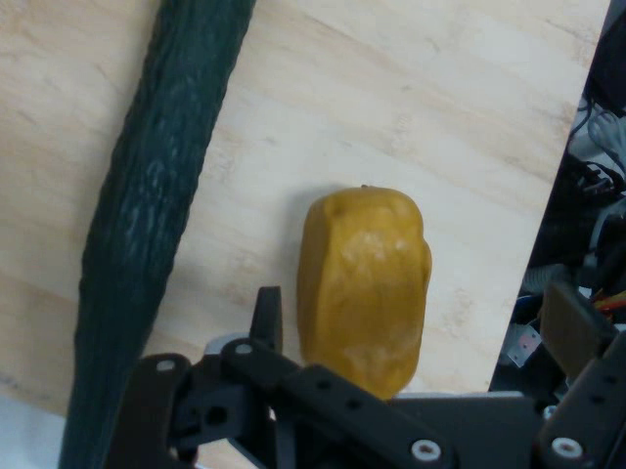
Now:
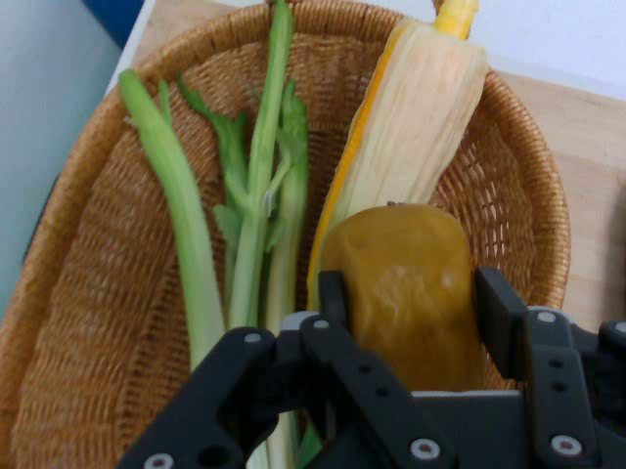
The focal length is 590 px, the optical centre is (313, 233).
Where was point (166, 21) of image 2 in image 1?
out of view
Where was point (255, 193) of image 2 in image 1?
out of view
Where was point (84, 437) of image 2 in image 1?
out of view
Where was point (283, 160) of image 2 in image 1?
out of view
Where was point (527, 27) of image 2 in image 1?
out of view
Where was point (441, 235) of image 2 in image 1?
moved
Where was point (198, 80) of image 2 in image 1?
out of view
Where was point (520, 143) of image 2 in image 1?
out of view
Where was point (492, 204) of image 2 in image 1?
out of view
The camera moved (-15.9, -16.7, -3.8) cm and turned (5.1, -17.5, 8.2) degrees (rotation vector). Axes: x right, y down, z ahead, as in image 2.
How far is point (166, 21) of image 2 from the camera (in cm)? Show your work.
In image 1: out of view, so can't triangulate
Depth ≈ 41.5 cm
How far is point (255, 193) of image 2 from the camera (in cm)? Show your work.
In image 1: out of view, so can't triangulate
Depth ≈ 32.3 cm
